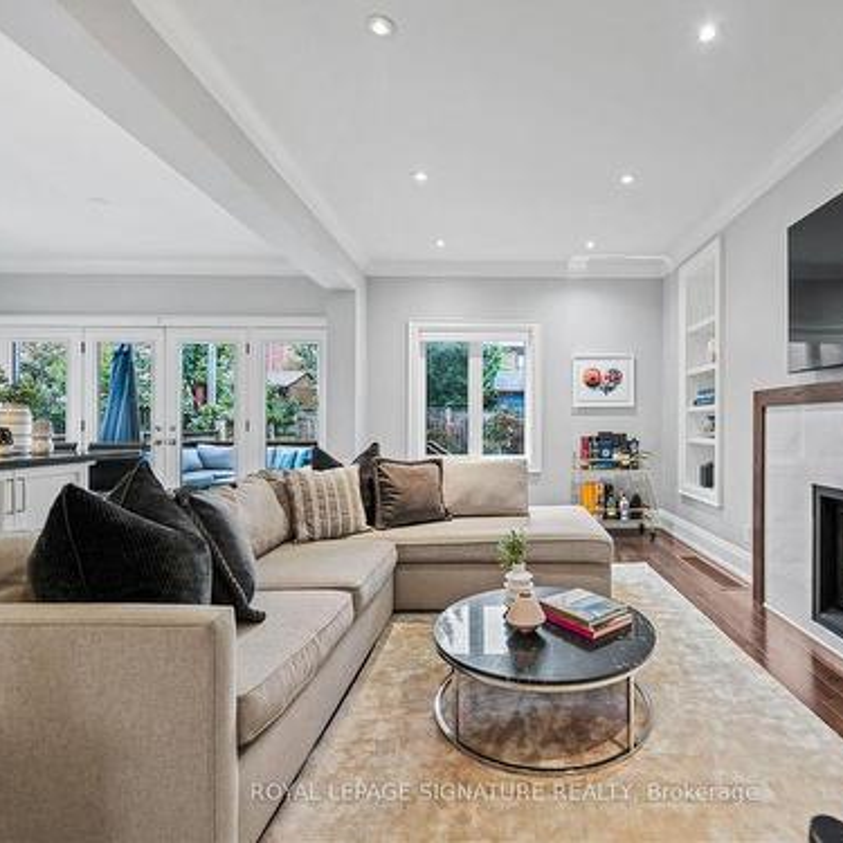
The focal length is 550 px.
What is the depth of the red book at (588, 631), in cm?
199.5
